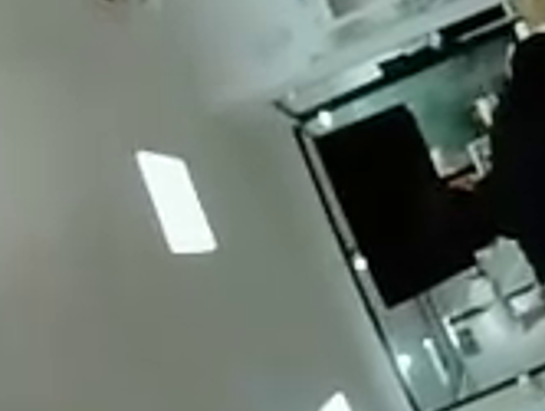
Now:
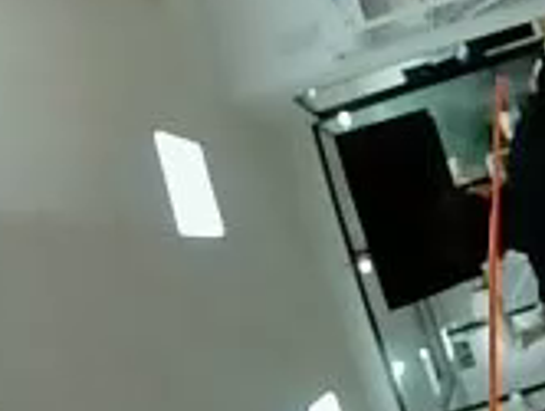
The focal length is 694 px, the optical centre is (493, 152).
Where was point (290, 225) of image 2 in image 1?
[282, 230]
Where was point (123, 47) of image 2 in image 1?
[96, 72]
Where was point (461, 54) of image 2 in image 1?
[434, 42]
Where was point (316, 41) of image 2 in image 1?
[289, 43]
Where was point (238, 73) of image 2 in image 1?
[213, 84]
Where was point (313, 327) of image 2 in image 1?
[315, 329]
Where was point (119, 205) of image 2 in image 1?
[108, 230]
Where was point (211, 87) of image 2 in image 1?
[188, 101]
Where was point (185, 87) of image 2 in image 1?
[162, 104]
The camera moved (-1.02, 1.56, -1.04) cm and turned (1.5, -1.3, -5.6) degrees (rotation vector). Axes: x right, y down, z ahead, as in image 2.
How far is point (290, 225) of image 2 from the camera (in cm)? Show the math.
Match in image 1: (282, 230)
Lens distortion: too large to triangulate
Depth ~ 534.8 cm
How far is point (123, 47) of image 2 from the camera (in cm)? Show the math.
Match in image 1: (96, 72)
Lens distortion: too large to triangulate
Depth ~ 327.9 cm
